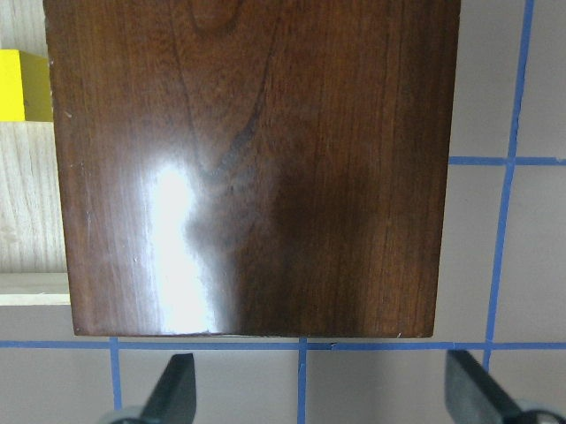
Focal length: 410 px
claw tip to the block located at [22, 84] distance (m): 0.286
claw tip to the box located at [256, 167] distance (m): 0.145
